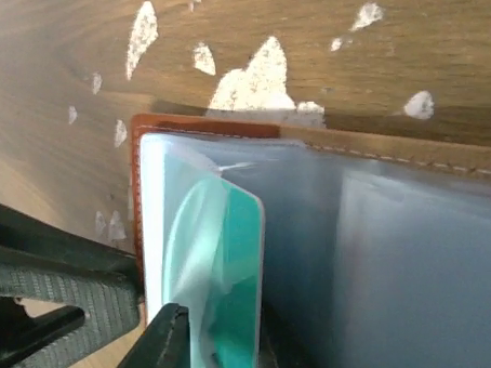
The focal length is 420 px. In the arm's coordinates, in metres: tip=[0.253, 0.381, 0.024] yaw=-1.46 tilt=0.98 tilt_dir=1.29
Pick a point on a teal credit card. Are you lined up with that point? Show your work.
Teal credit card: pixel (212, 218)
Going straight down, the gripper lands at: (217, 326)
Offset right in the image ≈ 0.000 m
Offset up in the image ≈ 0.025 m
Image right, in the arm's axes = (cos(yaw), sin(yaw)) = (cos(-1.46), sin(-1.46)) = (0.111, -0.994)
Image up, in the arm's axes = (-sin(yaw), cos(yaw)) = (0.994, 0.111)
Move = offset right · image right + offset up · image up = 0.000 · (0.111, -0.994) + 0.025 · (0.994, 0.111) = (0.025, 0.003) m
Goal = tip + move = (0.253, 0.381) + (0.025, 0.003) = (0.278, 0.384) m
Distance to move = √(0.025² + 0.003²) = 0.025 m
Lined up (within 0.02 m)? 0.025 ≥ 0.02, so no
